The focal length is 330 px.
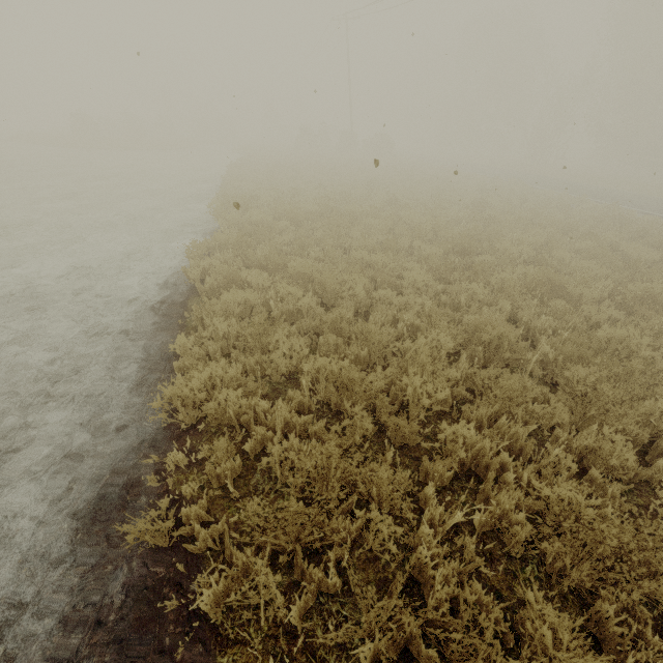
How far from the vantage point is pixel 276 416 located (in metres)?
3.66

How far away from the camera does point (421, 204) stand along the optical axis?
14.0 meters

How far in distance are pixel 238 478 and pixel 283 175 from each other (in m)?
19.8

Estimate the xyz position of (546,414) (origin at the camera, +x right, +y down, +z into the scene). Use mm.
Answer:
(2587, 1004, 3990)

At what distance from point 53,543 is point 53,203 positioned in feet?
48.3

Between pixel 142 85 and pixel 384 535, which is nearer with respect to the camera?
pixel 384 535

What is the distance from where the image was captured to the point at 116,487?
10.5 feet

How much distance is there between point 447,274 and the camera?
24.0ft

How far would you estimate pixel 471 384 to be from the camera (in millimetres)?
4668

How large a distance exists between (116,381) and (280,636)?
3676mm

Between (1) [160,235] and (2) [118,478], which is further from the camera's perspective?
(1) [160,235]

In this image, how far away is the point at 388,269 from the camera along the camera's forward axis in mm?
7621

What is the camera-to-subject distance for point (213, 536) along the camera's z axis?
2.80 meters

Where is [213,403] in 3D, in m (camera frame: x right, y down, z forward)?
(-1.31, 0.80, 3.69)

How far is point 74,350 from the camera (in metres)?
5.05

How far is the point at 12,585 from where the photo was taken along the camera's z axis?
8.41 feet

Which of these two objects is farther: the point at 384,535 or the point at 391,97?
the point at 391,97

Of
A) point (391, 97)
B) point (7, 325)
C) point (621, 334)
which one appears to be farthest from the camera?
point (391, 97)

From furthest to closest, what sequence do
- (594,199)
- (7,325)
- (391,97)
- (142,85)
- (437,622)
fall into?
(391,97)
(142,85)
(594,199)
(7,325)
(437,622)

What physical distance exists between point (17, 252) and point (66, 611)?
9359 millimetres
